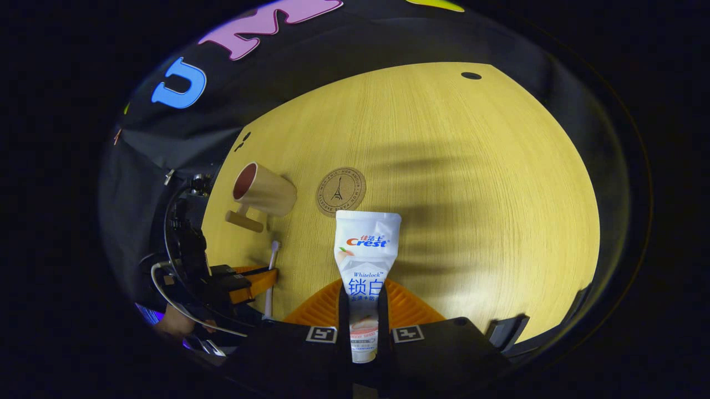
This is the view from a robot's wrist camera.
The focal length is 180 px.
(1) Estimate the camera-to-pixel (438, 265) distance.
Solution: Approximately 18.7 cm.
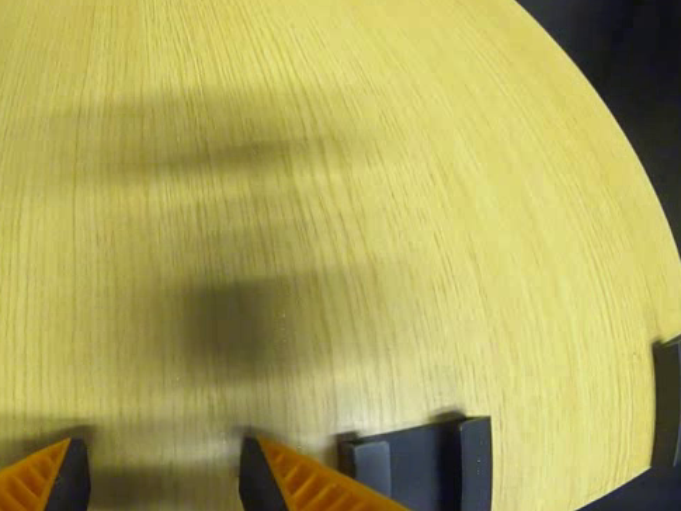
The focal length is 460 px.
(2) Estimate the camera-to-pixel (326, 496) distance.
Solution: Approximately 10.5 cm.
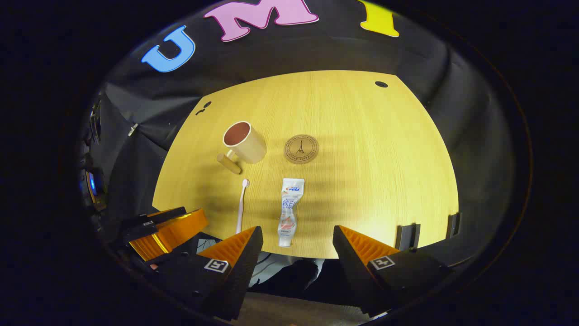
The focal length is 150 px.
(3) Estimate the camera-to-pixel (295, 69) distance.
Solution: Approximately 52.9 cm.
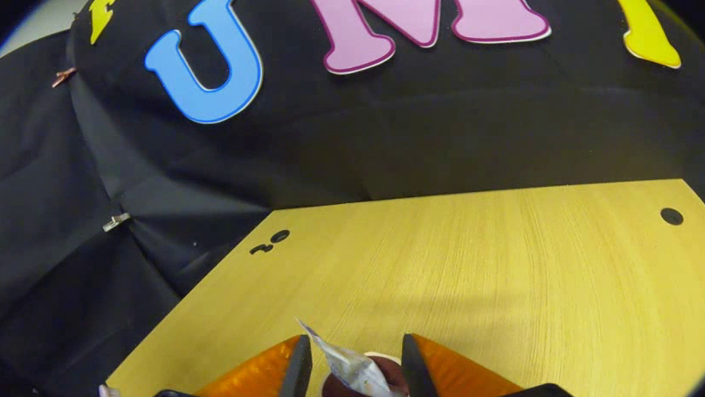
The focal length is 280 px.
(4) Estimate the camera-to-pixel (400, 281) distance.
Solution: Approximately 38.4 cm.
